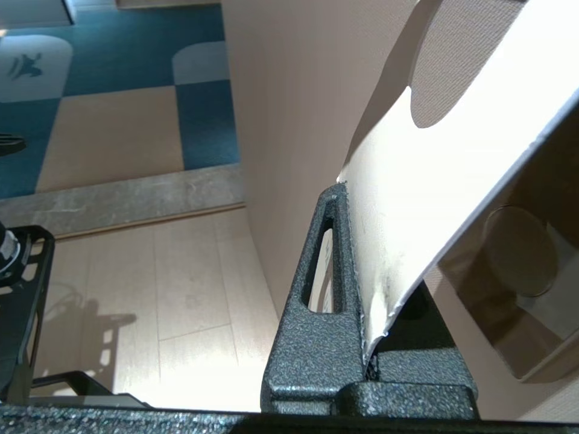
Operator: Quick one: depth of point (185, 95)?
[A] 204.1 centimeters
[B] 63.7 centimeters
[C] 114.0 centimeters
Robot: A
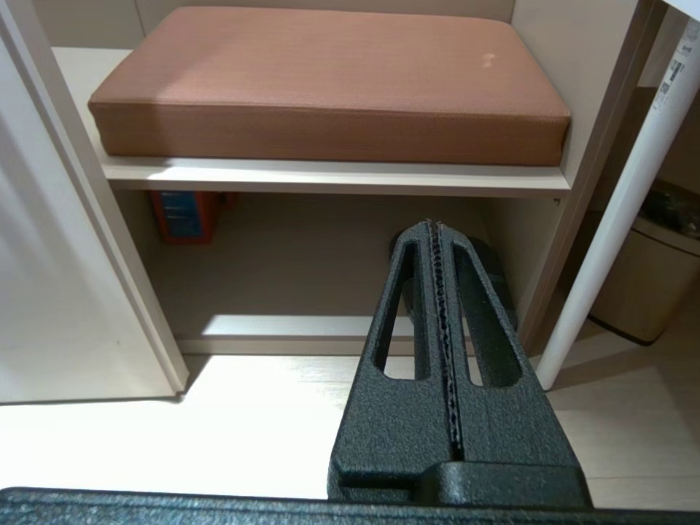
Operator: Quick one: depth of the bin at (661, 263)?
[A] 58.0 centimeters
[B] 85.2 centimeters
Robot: B
